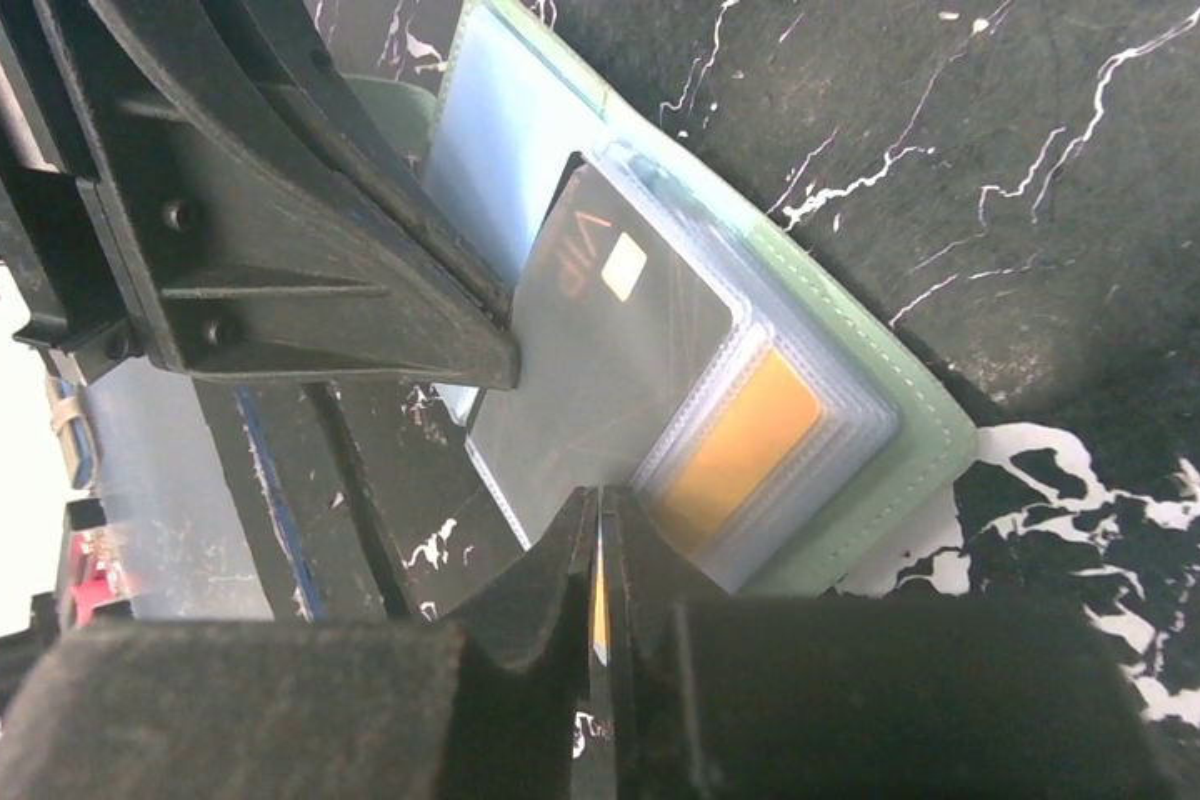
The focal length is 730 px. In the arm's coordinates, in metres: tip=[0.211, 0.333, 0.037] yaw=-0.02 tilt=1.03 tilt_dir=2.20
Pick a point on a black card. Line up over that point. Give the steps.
Black card: at (620, 320)
Spot straight below the gripper: (676, 480)
Gap right in the image ≈ 0.002 m
Gap up in the image ≈ 0.036 m
Image right, in the arm's axes = (cos(yaw), sin(yaw)) = (cos(-0.02), sin(-0.02)) = (1.000, -0.020)
Image up, in the arm's axes = (-sin(yaw), cos(yaw)) = (0.020, 1.000)
Move = gap right · image right + gap up · image up = 0.002 · (1.000, -0.020) + 0.036 · (0.020, 1.000) = (0.003, 0.036) m
New position = tip + move = (0.211, 0.333) + (0.003, 0.036) = (0.214, 0.369) m
Length of the move = √(0.003² + 0.036²) = 0.036 m
Lined up before the move (within 0.02 m)? 0.036 ≥ 0.02, so no
